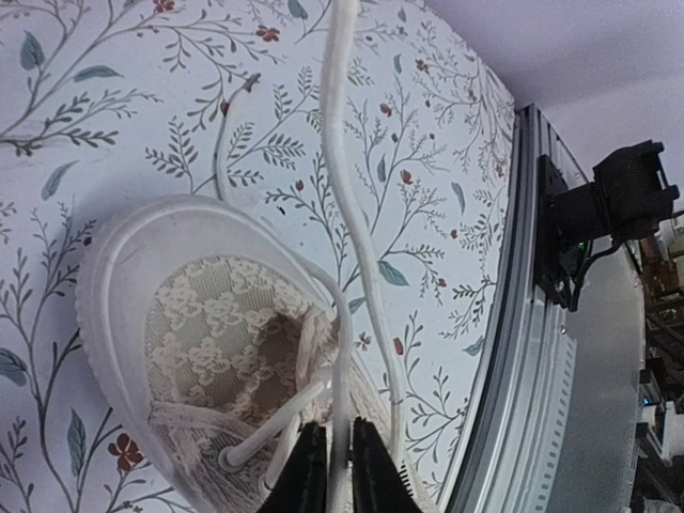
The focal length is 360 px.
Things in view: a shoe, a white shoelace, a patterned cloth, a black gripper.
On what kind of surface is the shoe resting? On a floral-patterned surface
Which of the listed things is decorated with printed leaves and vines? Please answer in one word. Cloth
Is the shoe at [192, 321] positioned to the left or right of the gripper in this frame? left
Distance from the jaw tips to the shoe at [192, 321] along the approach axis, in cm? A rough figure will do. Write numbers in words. three centimetres
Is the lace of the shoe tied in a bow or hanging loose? Hanging loose
